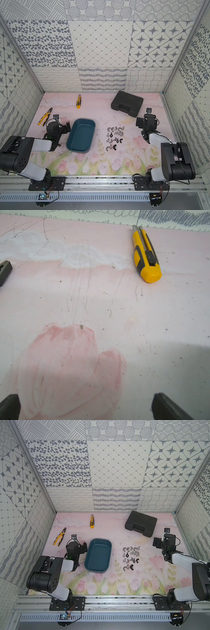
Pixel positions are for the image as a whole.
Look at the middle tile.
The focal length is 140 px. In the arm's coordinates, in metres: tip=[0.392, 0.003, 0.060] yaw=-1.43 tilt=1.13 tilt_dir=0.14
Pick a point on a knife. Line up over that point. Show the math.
Knife: at (146, 253)
Where the gripper would land: (86, 412)
Gap right in the picture ≈ 0.101 m
Gap up in the picture ≈ 0.211 m
Picture right, in the arm's axes = (cos(yaw), sin(yaw)) = (cos(-1.43), sin(-1.43)) = (0.140, -0.990)
Picture up, in the arm's axes = (-sin(yaw), cos(yaw)) = (0.990, 0.140)
Move = gap right * picture right + gap up * picture up = 0.101 * (0.140, -0.990) + 0.211 * (0.990, 0.140) = (0.223, -0.070) m
New position = tip + move = (0.392, 0.003) + (0.223, -0.070) = (0.615, -0.067) m
Length of the move = sqrt(0.223^2 + (-0.070)^2) = 0.234 m
Already lined up (within 0.02 m)? 0.234 >= 0.02, so no
